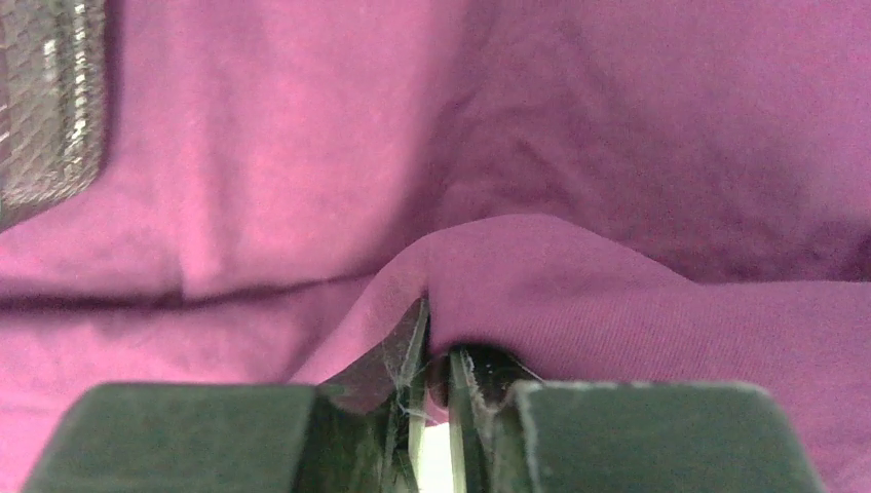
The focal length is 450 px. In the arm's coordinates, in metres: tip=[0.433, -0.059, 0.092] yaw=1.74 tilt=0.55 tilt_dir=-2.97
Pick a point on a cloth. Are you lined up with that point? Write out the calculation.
Cloth: pixel (578, 164)
Going straight down, the gripper lands at: (437, 306)
Offset right in the picture ≈ 0.070 m
Offset up in the picture ≈ 0.036 m
Picture right, in the arm's axes = (cos(yaw), sin(yaw)) = (cos(1.74), sin(1.74)) = (-0.168, 0.986)
Picture up, in the arm's axes = (-sin(yaw), cos(yaw)) = (-0.986, -0.168)
Move = offset right · picture right + offset up · picture up = 0.070 · (-0.168, 0.986) + 0.036 · (-0.986, -0.168) = (-0.047, 0.063) m
New position = tip + move = (0.433, -0.059) + (-0.047, 0.063) = (0.386, 0.004) m
Length of the move = √((-0.047)² + 0.063²) = 0.079 m
Lined up (within 0.02 m)? 0.079 ≥ 0.02, so no
